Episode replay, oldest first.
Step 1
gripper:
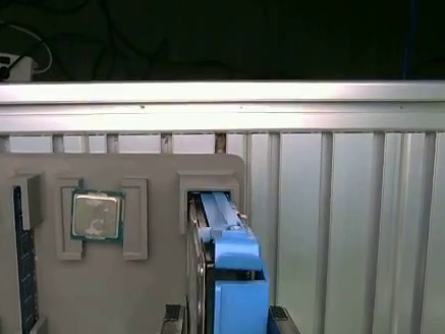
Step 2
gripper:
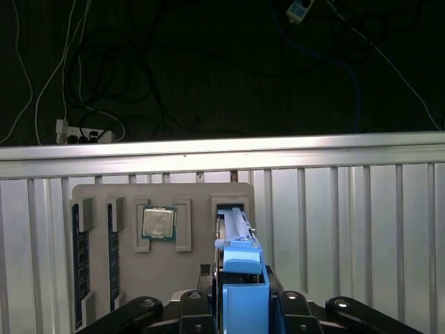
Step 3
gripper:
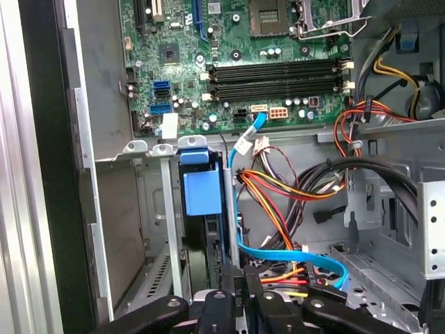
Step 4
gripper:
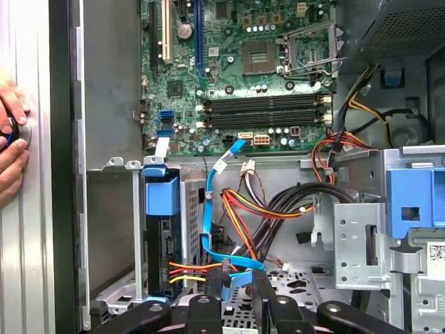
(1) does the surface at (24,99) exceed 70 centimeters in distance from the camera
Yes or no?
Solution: no
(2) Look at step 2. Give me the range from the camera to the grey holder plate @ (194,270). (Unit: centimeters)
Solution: 31.7 centimeters
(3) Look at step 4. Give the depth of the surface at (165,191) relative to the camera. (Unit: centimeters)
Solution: 22.5 centimeters
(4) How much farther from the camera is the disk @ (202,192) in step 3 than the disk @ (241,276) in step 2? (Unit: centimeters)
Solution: 3.4 centimeters
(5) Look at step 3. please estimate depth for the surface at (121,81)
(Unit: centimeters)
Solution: 28.5 centimeters
